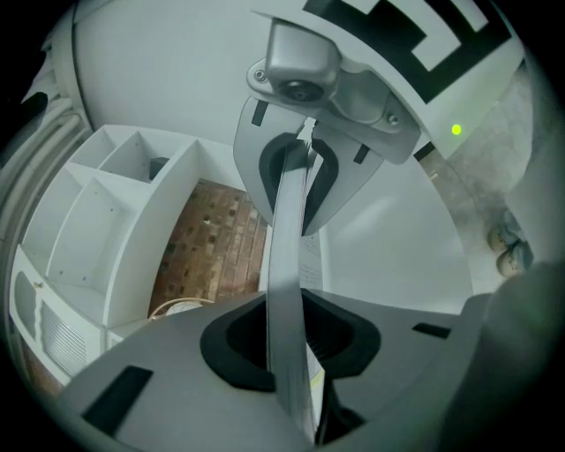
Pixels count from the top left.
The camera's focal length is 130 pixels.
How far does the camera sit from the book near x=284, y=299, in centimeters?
around 7.5cm
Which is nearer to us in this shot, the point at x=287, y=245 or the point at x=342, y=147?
the point at x=342, y=147
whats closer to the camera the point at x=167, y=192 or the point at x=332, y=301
the point at x=332, y=301
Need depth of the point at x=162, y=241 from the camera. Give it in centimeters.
around 40.8cm
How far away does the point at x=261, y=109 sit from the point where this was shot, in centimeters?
around 6.1cm
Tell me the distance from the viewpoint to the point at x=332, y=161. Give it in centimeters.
around 7.7cm
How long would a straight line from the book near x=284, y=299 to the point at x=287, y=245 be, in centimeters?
around 3.7cm
